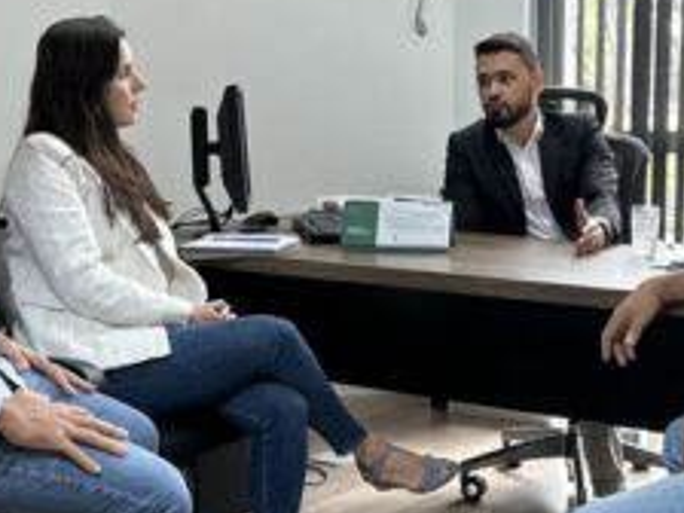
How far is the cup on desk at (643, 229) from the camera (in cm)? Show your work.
Endpoints: (645, 203), (645, 259)
True size ≈ 13.1 cm
Size in pixels = 259 − 203 = 56 px
Focal length ≈ 1390 px
Depth = focal length × true size / size in pixels = 1390 × 13.1 / 56 = 325.2 cm
